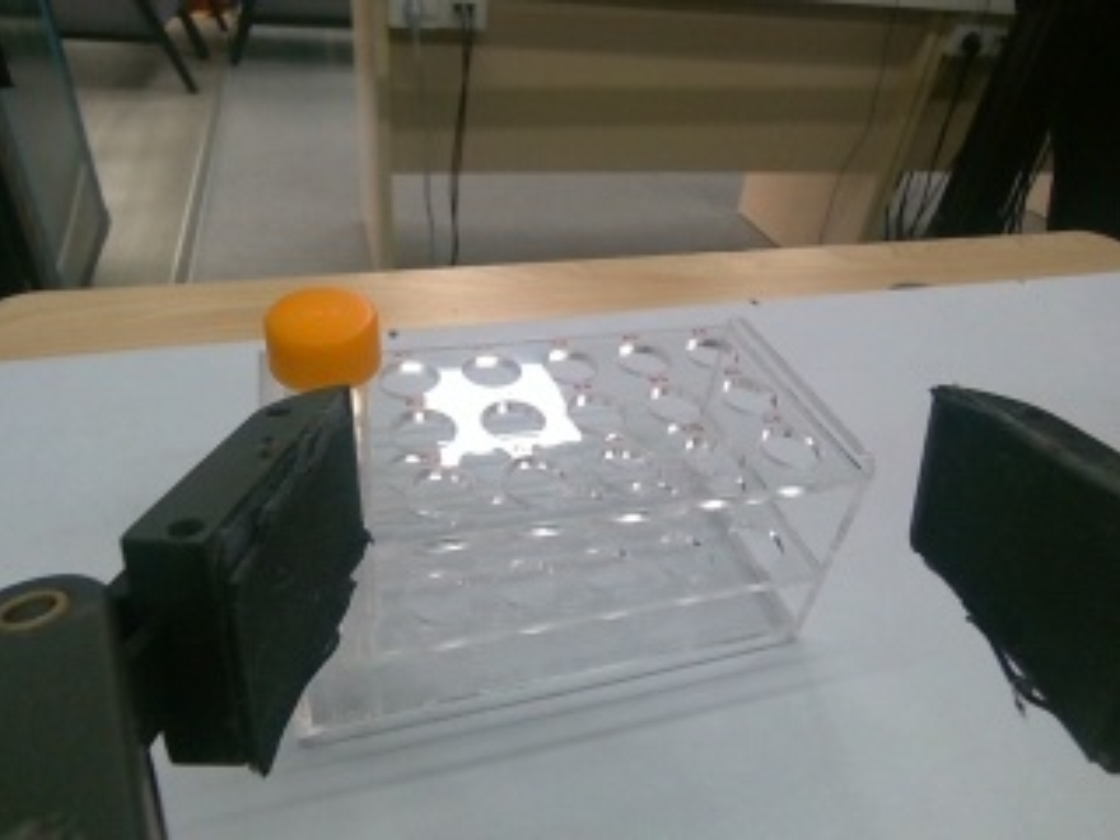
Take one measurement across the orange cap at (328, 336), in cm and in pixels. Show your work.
Physical size ≈ 2.0 cm
Edges: (266, 344), (377, 330)
Apparent size = sqrt((377 - 266)^2 + (344 - 330)^2) = 112 px
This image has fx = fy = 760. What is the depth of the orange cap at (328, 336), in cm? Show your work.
Depth = focal length * physical size / apparent size = 760 * 2.0 / 112 = 13.6 cm
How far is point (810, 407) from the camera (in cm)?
21.9
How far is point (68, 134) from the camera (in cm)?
154.2
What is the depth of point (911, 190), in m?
1.753
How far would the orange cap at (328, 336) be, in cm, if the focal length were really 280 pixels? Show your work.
Depth = focal length * physical size / apparent size = 280 * 2.0 / 112 = 5.0 cm
